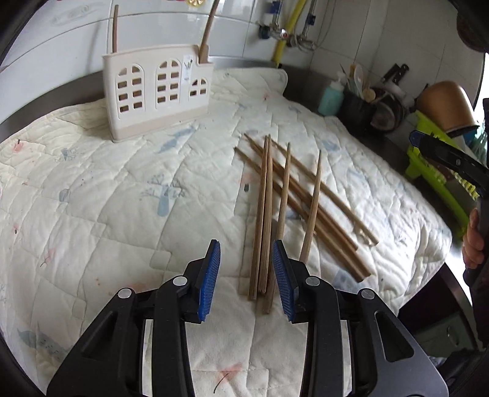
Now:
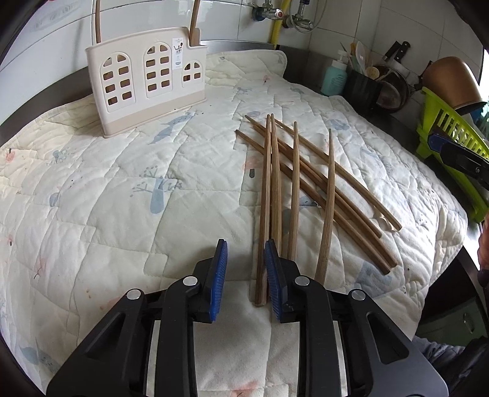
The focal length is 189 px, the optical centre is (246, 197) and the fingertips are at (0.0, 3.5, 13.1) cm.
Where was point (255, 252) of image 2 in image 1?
[246, 255]
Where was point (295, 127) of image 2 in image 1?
[288, 148]
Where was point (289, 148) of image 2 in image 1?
[281, 167]
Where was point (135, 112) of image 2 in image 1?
[144, 121]
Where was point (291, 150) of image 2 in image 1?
[283, 168]
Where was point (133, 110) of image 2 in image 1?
[142, 119]
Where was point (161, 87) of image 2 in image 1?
[169, 100]
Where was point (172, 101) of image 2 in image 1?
[178, 113]
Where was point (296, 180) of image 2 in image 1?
[285, 195]
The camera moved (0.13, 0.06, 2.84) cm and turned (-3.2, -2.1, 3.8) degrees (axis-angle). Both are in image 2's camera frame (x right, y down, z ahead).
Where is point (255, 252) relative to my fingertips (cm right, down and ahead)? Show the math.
In image 1: (246, 255)
Lens distortion: small
With the camera's turn undone = (246, 255) rotated by (3.2, 2.1, -3.8) degrees = (256, 243)
Parallax in y = 243 - 252 = -9 px, too small to triangulate
Depth ≈ 13.2 cm
Right of the camera ≈ 0.7 cm
Down from the camera ≈ 4.0 cm
From the fingertips = (right, down, depth) - fingertips = (0.7, 4.0, 13.2) - (0.0, 3.5, 13.1) = (0.7, 0.5, 0.1) cm
Between the fingers? yes
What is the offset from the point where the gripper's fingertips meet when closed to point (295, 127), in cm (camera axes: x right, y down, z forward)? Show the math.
In image 1: (288, 148)
Lens distortion: small
With the camera's turn undone = (288, 148) rotated by (3.2, 2.1, -3.8) degrees = (292, 133)
Parallax in y = 133 - 127 = 6 px, too small to triangulate
Depth ≈ 24.0 cm
Right of the camera ≈ 6.7 cm
Down from the camera ≈ -9.6 cm
From the fingertips = (right, down, depth) - fingertips = (6.7, -9.6, 24.0) - (0.0, 3.5, 13.1) = (6.7, -13.1, 10.9) cm
Between the fingers? no
